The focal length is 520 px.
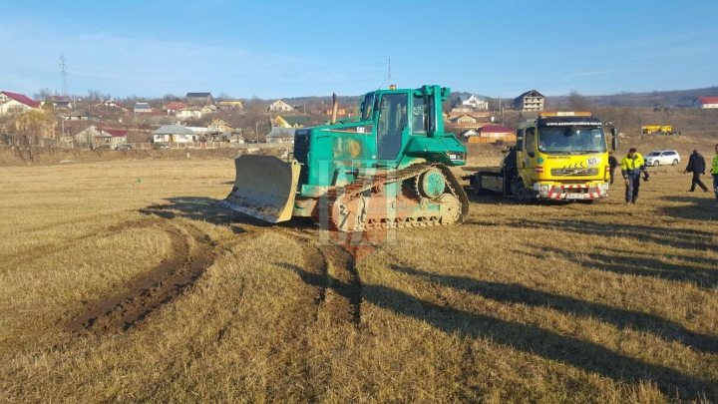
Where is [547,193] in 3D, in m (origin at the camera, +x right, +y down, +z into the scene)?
(5.06, -0.24, 13.92)

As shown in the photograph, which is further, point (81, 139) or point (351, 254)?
point (81, 139)

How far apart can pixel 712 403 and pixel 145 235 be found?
32.6 ft

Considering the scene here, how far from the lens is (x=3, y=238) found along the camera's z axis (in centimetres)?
1102

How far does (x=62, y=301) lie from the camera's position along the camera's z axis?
654 cm

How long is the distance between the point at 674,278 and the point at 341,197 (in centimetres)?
556

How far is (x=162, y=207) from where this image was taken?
16.1 m

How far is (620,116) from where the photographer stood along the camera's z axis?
7212cm

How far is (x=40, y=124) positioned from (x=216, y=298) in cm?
7196

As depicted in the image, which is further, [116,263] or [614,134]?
[614,134]

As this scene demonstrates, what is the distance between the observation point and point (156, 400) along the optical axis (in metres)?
3.97

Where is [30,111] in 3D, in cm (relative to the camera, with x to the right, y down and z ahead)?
(-4282, -1183, 6775)

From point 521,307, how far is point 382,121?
6.27 m

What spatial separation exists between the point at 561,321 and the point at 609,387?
136 cm

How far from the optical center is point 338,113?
14.0 metres

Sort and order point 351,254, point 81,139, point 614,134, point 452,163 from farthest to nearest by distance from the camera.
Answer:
1. point 81,139
2. point 614,134
3. point 452,163
4. point 351,254

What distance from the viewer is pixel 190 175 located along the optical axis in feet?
107

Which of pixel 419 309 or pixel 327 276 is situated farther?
pixel 327 276

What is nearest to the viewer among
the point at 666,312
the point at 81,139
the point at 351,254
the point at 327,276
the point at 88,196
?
the point at 666,312

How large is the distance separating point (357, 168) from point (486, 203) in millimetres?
6101

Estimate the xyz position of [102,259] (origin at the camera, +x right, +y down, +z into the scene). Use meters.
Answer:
(-4.30, 0.97, 8.70)

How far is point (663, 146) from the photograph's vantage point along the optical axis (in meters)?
59.0

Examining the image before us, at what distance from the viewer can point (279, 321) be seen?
221 inches
